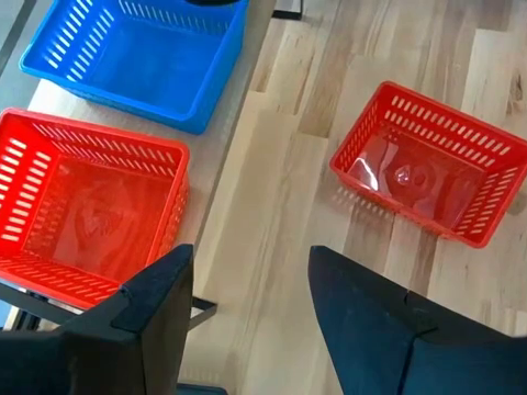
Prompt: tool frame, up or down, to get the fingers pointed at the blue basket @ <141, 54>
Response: Up.

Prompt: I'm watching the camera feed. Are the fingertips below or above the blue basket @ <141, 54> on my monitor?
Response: Below.

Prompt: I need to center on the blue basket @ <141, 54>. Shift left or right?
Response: Left.

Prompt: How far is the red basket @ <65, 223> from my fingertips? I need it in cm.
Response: ~22.9 cm.

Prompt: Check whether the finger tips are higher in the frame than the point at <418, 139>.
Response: No.

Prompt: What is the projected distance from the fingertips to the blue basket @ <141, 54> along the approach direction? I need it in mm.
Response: ~253 mm.

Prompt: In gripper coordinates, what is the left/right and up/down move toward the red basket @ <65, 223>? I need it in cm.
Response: 14.2 cm to the left, then 6.1 cm down.

